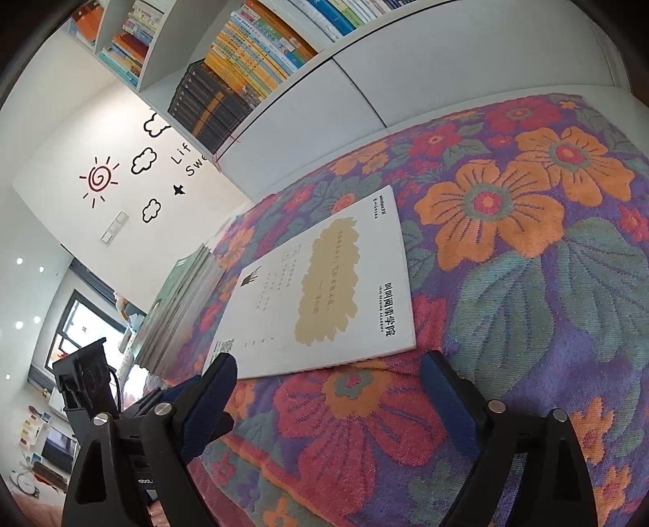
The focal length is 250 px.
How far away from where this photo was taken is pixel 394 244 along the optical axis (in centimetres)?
17.1

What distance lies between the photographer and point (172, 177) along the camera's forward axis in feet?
4.798

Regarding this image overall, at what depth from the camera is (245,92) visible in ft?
1.453

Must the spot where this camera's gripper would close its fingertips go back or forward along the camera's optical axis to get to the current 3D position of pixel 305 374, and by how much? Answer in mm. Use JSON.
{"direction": "forward", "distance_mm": 26}

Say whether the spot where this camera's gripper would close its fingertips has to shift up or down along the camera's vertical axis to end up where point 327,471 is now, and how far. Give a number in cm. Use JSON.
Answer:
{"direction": "down", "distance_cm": 5.8}

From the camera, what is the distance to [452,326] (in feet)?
0.361

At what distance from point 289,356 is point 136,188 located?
6.113 feet

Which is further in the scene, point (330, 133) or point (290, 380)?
point (330, 133)

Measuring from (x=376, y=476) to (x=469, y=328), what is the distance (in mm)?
82

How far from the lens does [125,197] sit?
3.995ft

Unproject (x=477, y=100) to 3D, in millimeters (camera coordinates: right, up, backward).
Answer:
(223, 277, -241)

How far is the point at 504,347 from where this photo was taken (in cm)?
8.7

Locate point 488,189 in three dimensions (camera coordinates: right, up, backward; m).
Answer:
(0.114, 0.069, -0.140)

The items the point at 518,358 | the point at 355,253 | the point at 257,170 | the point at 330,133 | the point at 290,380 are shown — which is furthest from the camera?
the point at 257,170

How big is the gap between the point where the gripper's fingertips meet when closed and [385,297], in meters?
0.049

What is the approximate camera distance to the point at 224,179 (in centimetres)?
176.1

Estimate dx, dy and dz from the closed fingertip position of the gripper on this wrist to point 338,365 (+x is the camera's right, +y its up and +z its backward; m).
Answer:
(0.006, -0.009, -0.013)

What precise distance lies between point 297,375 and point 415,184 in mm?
185

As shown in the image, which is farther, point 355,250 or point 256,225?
point 256,225

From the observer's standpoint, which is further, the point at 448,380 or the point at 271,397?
the point at 271,397

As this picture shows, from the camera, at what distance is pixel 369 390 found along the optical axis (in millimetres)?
120

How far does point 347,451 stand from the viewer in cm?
10.5

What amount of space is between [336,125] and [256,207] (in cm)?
26.4

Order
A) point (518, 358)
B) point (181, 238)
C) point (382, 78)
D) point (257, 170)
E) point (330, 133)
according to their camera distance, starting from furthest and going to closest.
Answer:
point (181, 238)
point (257, 170)
point (330, 133)
point (382, 78)
point (518, 358)

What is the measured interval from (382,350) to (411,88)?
41.6 cm

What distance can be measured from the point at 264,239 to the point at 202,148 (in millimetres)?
503

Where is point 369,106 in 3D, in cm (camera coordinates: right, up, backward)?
(7.7, 32.8, -36.2)
